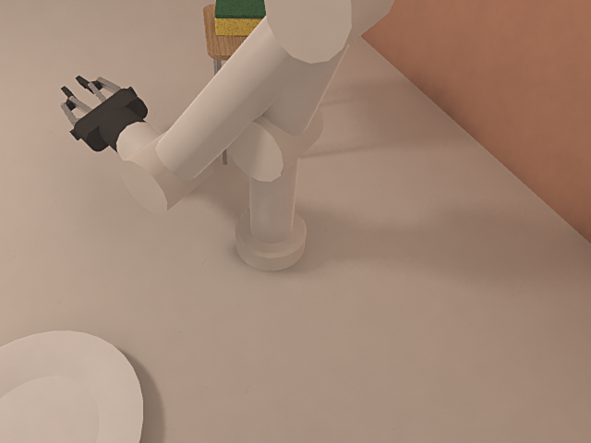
Q: Give the depth of the point at <501, 121> relative to the camera.
A: approximately 70.3 centimeters
Q: Who's farther from the camera here, the point at <248, 382> or the point at <125, 106>?
A: the point at <125, 106>
Q: Where along the depth axis is the sponge at pixel <238, 17>, counting from the camera?
A: approximately 54.3 centimeters
Q: The point at <128, 394> is it farther from camera than the point at <124, 295>? Yes or no?
A: no
